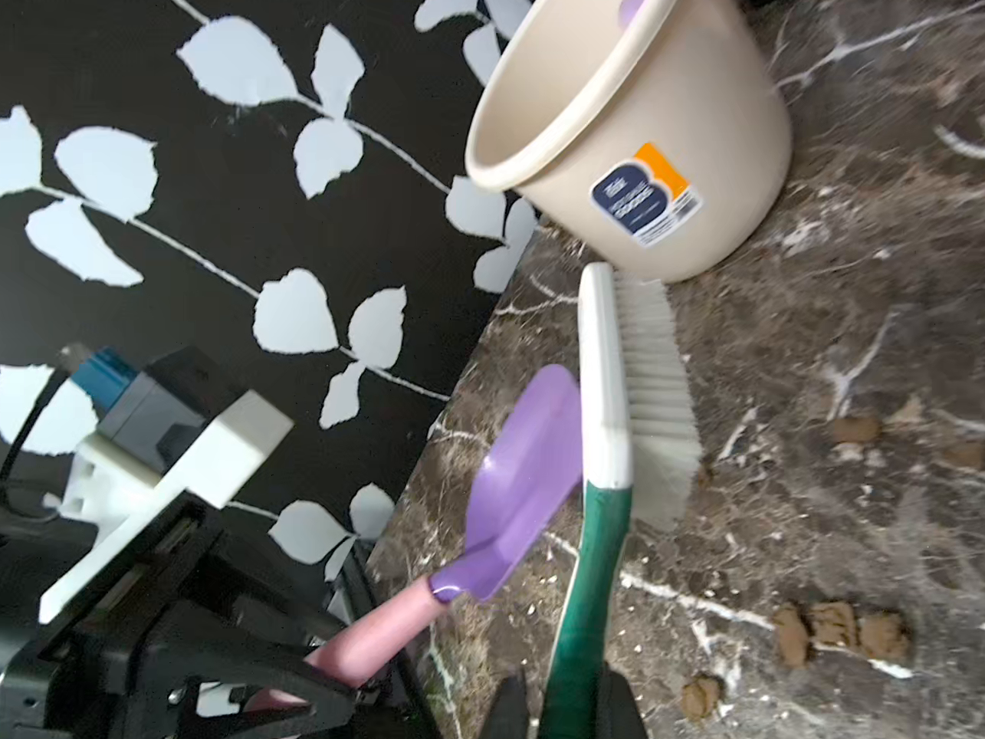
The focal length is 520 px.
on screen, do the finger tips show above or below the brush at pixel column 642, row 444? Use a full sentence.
In the image, the finger tips are below the brush at pixel column 642, row 444.

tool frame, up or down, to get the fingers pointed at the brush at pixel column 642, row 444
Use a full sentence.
In the gripper's own frame, pointing straight at the brush at pixel column 642, row 444 requires the gripper to move up.

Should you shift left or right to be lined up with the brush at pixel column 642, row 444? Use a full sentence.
To center on the brush at pixel column 642, row 444, the arm must translate right.

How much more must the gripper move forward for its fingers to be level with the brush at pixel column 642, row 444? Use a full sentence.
Measured along the approach axis, the fingertips are short of the brush at pixel column 642, row 444 by 3.6 cm.

